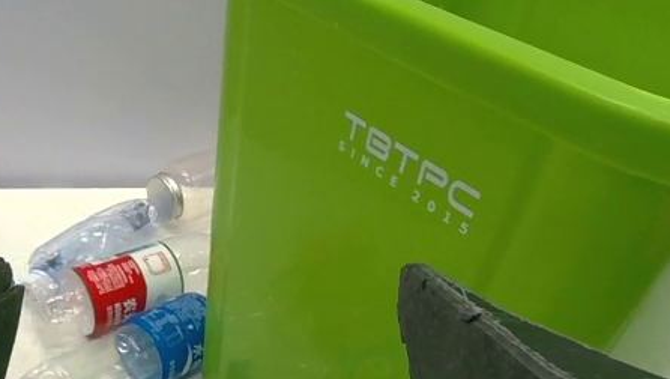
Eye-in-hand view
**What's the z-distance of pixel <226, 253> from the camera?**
roughly 42.0 cm

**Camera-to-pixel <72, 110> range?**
roughly 69.6 cm

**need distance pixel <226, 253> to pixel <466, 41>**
roughly 24.3 cm

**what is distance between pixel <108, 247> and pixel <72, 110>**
roughly 18.0 cm

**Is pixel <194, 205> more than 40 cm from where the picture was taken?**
yes

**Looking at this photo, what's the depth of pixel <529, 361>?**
roughly 9.2 cm

